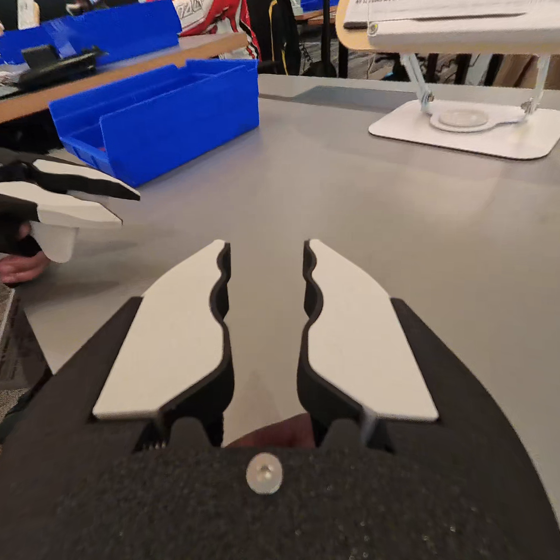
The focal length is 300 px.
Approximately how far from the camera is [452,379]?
72 millimetres

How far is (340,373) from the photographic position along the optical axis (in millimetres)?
72

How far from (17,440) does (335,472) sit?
5.9 centimetres

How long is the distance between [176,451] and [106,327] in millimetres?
44

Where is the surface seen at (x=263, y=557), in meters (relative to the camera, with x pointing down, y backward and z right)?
(0.037, -0.043, -0.002)

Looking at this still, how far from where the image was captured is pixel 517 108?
1.448 feet

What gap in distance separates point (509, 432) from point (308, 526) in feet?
0.147

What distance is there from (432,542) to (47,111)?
987 mm

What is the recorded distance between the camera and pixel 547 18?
25.6 centimetres

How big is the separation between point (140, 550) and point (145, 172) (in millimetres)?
465

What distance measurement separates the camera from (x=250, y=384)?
201 mm

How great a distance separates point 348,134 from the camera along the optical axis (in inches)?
18.59

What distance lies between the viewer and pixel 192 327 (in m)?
0.082

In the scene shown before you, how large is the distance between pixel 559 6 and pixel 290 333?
1.200ft

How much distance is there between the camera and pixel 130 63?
0.658 metres

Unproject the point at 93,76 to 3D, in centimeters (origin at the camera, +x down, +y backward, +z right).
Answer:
(-44.2, -61.1, -40.4)

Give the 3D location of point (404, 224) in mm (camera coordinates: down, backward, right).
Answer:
(-56, -299, 122)

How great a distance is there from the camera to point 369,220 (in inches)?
12.20
